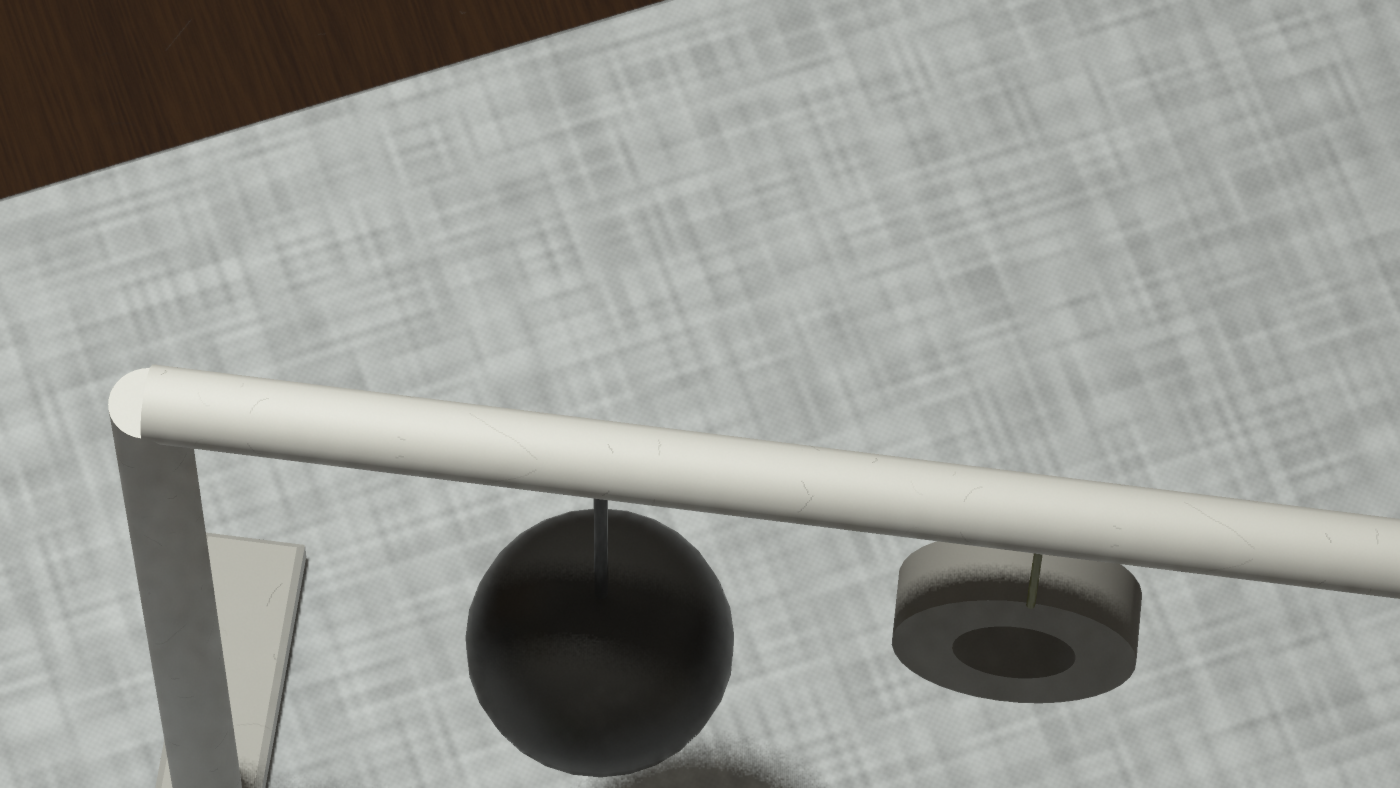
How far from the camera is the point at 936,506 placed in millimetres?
1490

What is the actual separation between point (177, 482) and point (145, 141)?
122.9cm

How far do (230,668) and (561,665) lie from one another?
0.655 ft

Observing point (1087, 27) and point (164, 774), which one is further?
point (1087, 27)

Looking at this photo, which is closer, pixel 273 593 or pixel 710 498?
pixel 710 498

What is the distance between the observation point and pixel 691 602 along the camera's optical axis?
1.583m

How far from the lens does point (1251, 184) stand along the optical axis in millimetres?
1834

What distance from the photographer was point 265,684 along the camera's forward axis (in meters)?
1.744

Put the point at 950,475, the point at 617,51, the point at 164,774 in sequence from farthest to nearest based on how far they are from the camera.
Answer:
the point at 617,51
the point at 164,774
the point at 950,475

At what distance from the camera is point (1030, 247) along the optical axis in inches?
71.78

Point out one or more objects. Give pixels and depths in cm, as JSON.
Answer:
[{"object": "ball", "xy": [595, 652], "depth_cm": 157.1}]

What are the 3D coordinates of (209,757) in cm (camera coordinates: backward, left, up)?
(-168.6, 13.6, -10.1)

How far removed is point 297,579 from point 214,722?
3.97 inches

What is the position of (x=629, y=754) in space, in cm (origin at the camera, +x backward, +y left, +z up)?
(-158.7, 1.8, -9.4)

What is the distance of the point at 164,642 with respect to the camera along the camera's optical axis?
161.6 centimetres

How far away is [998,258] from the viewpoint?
1821 millimetres

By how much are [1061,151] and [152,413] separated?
16.72 inches

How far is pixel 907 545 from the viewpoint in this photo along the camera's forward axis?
1779 millimetres
